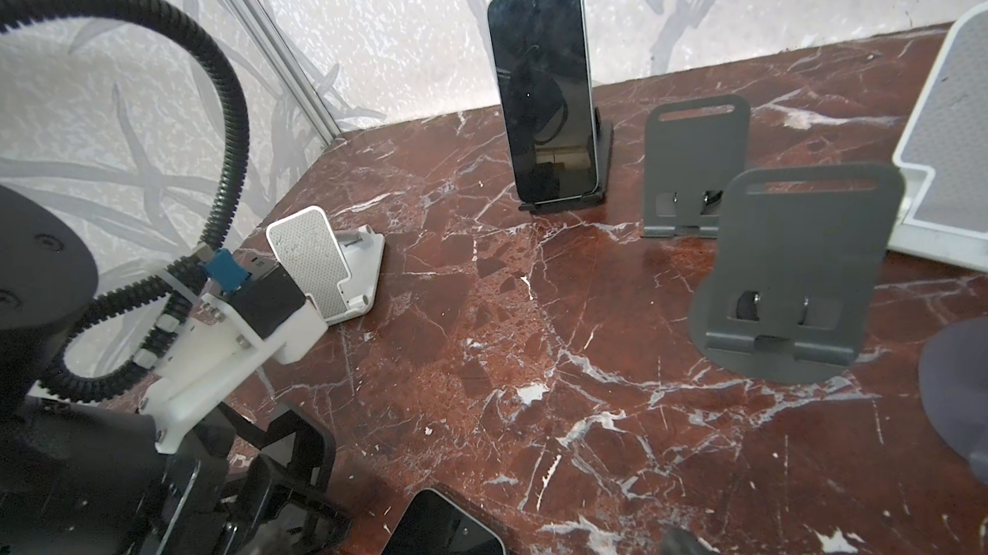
The estimated distance from the angular black phone stand at (693, 130) to the grey oval-based stand at (779, 304) is 12.3 centimeters.
Judging from the image, the grey oval-based stand at (779, 304) is about 10.9 centimeters long.
Between the angular black phone stand at (693, 130) and the grey oval-based stand at (779, 304), the lens is nearest to the grey oval-based stand.
